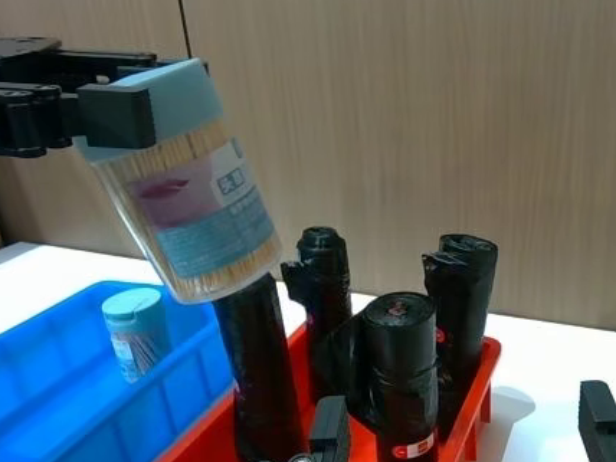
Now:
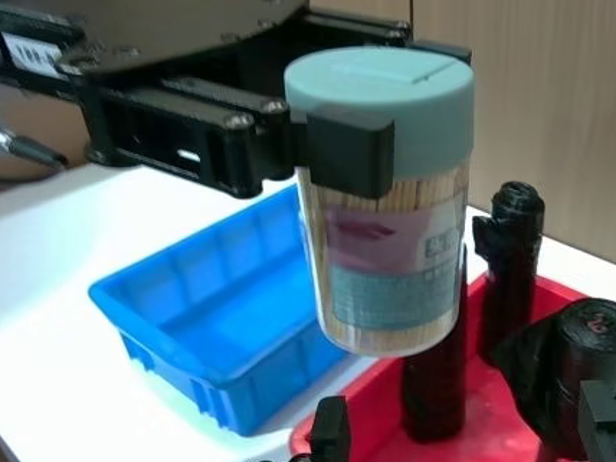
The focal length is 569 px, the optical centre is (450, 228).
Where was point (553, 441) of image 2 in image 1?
[384, 430]
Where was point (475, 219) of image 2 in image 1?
[283, 265]
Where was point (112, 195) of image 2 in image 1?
out of view
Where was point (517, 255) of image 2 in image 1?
[329, 291]
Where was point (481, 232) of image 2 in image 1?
[291, 277]
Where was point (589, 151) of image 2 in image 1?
[386, 207]
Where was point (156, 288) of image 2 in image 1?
out of view
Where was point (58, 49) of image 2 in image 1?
out of view
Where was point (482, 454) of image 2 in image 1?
out of view
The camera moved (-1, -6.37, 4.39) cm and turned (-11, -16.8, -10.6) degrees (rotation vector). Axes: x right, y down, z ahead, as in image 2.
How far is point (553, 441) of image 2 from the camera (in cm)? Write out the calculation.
Same point in image 1: (384, 430)
Lens distortion: small
Without the rotation = (384, 430) rotated by (11, 16.8, 10.6) degrees = (526, 314)
Parallax in y = 314 - 441 = -127 px
Pixels from centre = 314 - 228 = 86 px
Depth = (focal length * move down - pixels from centre * move ahead) / parallax = (569 * (-6.37) - 86 * 4.39) / (-127) = (-3624.53 - 377.54) / (-127) = -4002.07 / (-127) = 31.5 cm
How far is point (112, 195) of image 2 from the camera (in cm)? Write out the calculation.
Same point in image 1: out of view, so can't triangulate
Depth: about 73.5 cm
